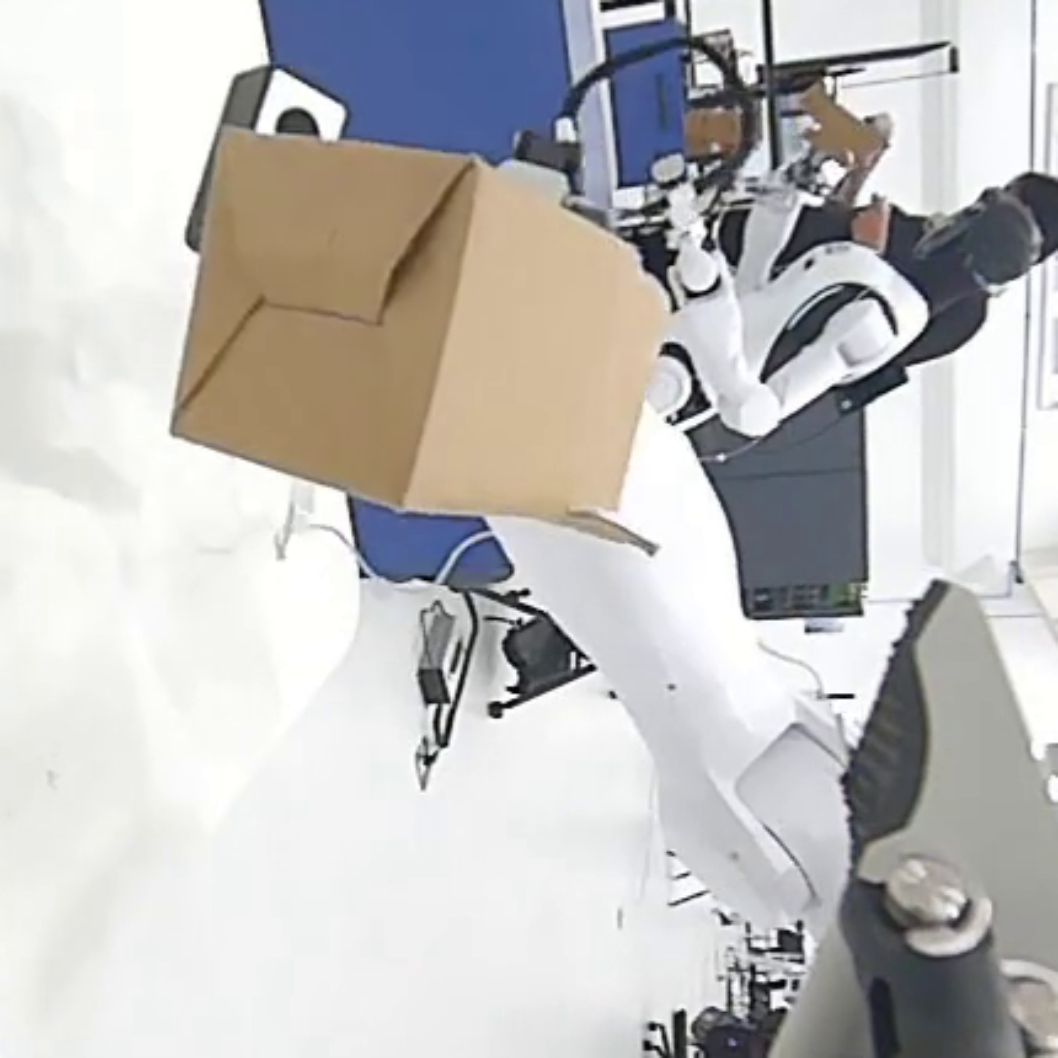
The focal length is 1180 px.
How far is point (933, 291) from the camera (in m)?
2.470
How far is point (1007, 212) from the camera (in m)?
2.353
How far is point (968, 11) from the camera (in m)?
7.050
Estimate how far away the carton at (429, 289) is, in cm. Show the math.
Physical size ≈ 8.1 cm
Edge pixels: (393, 507), (452, 152)
Apparent size = √((452 − 393)² + (507 − 152)²) = 360 px
Distance = focal length × physical size ÷ apparent size = 1180 × 8.1 ÷ 360 = 26.6 cm
